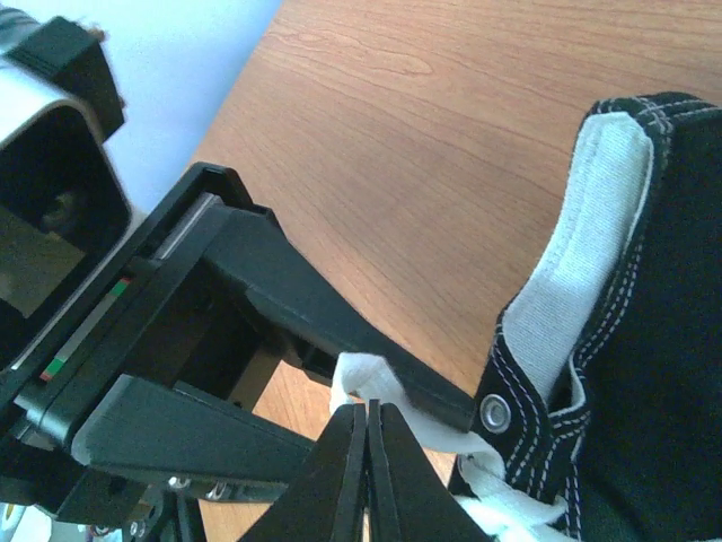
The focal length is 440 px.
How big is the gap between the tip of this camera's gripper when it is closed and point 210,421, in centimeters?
3.5

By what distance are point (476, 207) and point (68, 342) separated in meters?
0.177

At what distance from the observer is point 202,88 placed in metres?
0.560

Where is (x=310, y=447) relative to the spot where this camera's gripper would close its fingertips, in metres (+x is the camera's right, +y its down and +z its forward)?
(-0.009, -0.007, -0.027)

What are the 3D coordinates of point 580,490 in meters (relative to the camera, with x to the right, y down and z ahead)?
(0.062, 0.063, 0.124)

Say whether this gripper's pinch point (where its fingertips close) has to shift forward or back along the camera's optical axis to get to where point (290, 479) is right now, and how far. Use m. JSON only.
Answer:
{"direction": "back", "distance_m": 0.036}

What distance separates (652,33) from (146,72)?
53.0 centimetres

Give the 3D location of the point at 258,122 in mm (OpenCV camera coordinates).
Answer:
(-103, -148, 441)

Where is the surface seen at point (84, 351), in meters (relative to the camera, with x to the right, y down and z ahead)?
(-0.066, 0.019, 0.104)

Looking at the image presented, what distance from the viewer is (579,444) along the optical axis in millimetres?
115

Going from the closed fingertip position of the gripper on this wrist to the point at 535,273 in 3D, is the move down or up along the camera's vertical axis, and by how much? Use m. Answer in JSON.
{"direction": "up", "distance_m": 0.033}

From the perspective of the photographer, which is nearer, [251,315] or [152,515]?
[251,315]

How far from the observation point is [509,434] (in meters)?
0.115

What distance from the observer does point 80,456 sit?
0.092m

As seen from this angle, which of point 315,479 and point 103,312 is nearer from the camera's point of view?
point 315,479

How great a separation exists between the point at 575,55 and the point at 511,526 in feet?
0.657

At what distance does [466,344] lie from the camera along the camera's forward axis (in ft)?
0.651

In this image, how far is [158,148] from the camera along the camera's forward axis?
575 millimetres

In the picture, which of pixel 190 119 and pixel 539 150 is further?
pixel 190 119

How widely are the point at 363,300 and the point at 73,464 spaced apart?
162mm

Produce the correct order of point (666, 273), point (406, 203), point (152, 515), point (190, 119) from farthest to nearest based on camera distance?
1. point (190, 119)
2. point (152, 515)
3. point (406, 203)
4. point (666, 273)

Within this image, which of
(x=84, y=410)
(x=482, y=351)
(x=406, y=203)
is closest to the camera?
(x=84, y=410)

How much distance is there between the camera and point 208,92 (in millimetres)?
565

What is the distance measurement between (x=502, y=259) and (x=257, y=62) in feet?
1.377

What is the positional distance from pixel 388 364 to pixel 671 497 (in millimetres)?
80

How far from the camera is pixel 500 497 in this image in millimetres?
110

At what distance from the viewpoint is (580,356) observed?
13.1cm
